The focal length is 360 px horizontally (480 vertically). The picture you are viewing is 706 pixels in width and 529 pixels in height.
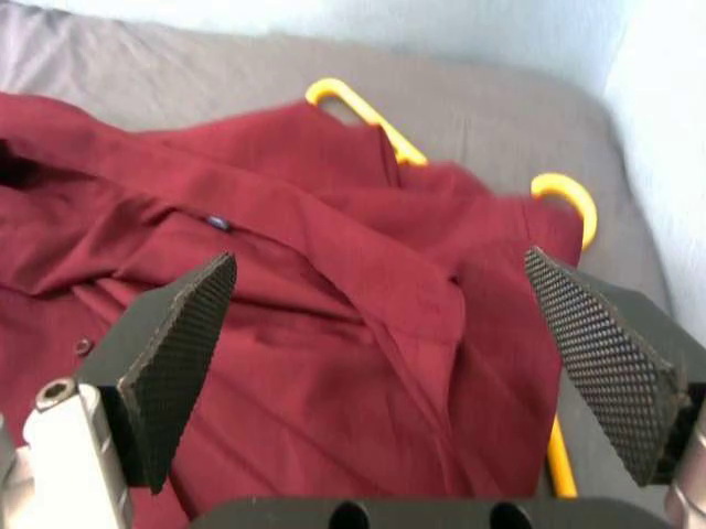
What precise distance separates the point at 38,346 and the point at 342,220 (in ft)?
0.799

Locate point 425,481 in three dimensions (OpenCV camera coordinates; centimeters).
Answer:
(4.4, 9.2, 20.6)

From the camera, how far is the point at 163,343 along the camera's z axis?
0.256 feet

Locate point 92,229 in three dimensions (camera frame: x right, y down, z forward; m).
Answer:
(-0.211, -0.023, 0.292)

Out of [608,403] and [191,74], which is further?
[191,74]

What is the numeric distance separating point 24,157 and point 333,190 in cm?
26.3

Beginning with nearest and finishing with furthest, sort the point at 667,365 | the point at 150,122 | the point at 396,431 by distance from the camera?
the point at 667,365 < the point at 396,431 < the point at 150,122

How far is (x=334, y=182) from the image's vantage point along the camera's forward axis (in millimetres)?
296

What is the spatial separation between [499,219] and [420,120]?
0.151 m

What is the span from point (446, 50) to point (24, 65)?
56.3 centimetres

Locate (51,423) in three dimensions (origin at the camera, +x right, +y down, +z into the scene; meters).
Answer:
(-0.052, 0.021, 0.062)

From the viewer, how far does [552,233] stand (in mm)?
258

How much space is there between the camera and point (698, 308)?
0.805ft

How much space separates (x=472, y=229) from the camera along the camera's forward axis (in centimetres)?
26.6

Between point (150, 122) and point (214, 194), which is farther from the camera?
point (150, 122)

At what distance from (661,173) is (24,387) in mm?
523

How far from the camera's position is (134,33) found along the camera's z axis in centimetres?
50.8

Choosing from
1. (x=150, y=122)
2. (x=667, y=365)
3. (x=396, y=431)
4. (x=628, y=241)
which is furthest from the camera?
(x=150, y=122)

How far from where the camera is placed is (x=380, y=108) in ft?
1.301

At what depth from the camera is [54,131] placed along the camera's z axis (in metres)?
0.306

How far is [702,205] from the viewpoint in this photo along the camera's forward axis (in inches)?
10.11

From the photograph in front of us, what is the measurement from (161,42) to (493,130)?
0.447m

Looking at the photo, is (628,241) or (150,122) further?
(150,122)
